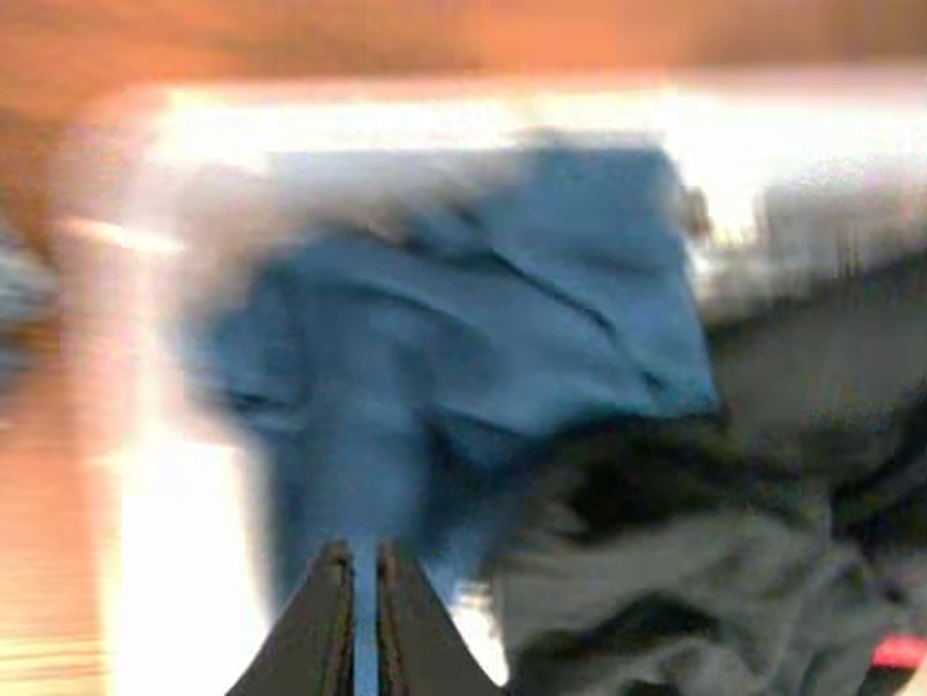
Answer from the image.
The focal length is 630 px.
my fingertips and the dark navy cloth seen at x=410, y=356: how far apart? about 0.169 m
